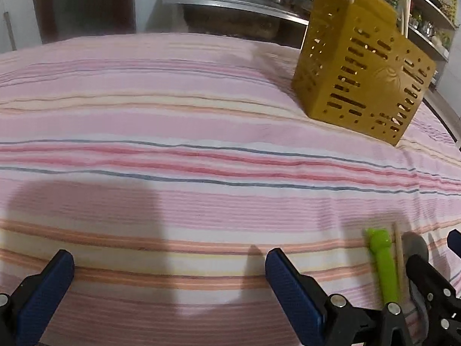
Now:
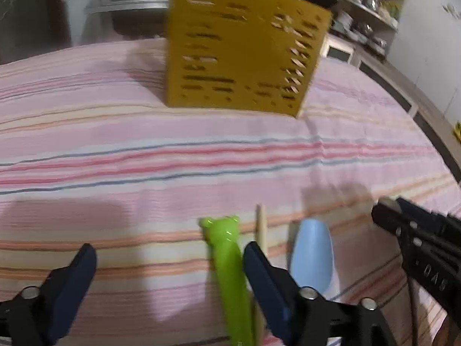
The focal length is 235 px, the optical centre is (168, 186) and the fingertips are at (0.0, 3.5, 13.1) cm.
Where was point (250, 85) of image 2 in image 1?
[374, 114]
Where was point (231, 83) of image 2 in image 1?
[362, 109]
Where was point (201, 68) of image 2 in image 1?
[346, 89]
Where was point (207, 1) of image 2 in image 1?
[365, 34]
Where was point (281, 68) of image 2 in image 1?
[397, 104]
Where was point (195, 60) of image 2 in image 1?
[344, 82]
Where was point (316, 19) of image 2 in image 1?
[426, 68]
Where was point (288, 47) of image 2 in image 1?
[406, 87]
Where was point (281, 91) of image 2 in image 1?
[392, 123]
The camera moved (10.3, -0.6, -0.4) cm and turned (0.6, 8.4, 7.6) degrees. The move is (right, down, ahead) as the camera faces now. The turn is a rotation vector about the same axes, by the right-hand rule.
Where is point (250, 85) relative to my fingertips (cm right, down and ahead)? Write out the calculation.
In image 1: (374, 114)
Lens distortion: too large to triangulate
Estimated depth ~ 20.2 cm
Right of the camera ~ 8.0 cm
Down from the camera ~ -9.7 cm
From the fingertips = (right, down, depth) - fingertips = (8.0, -9.7, 20.2) - (0.0, 3.5, 13.1) = (8.0, -13.2, 7.1) cm
Between the fingers? no
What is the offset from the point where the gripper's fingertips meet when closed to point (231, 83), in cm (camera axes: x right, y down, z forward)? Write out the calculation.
In image 1: (362, 109)
Lens distortion: too large to triangulate
Estimated depth ~ 20.1 cm
Right of the camera ~ 6.0 cm
Down from the camera ~ -9.7 cm
From the fingertips = (right, down, depth) - fingertips = (6.0, -9.7, 20.1) - (0.0, 3.5, 13.1) = (6.0, -13.2, 7.0) cm
Between the fingers? no
